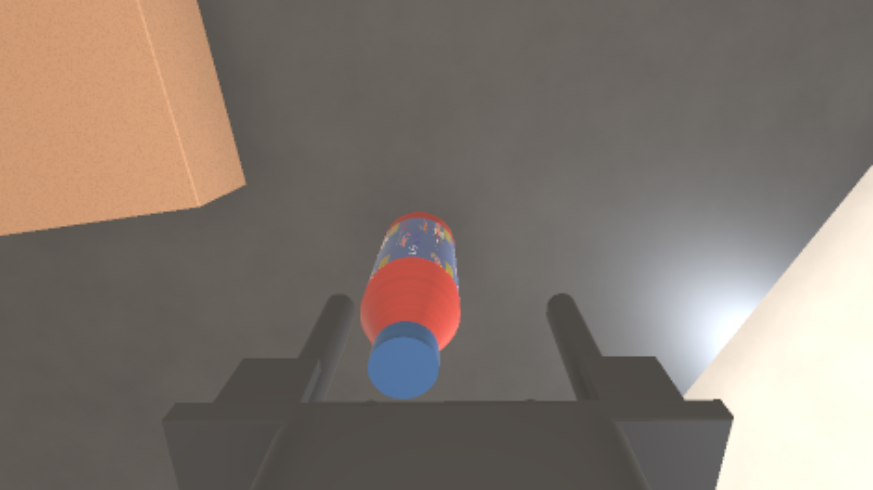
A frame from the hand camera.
For the fingers to line up with the bottle, the hand should shift 0.019 meters left.
According to the wrist camera, the box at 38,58 sits relative to the claw's center line at 0.084 meters up.
Depth-wise, along the approach, the bottle lies in front of the fingers by 0.045 meters.
In the wrist camera frame, the gripper points at the point at 17,450 by going down.
Moving straight along its axis, the tool tip reaches the level of the box after 0.109 meters.
Measured at the fingertips, my distance to the point at 781,271 is 0.325 meters.
The remaining forward travel before the fingers are even with the point at 17,450 is 0.149 meters.
With respect to the gripper tips, the lateral displacement of the point at 17,450 is 0.357 meters left.
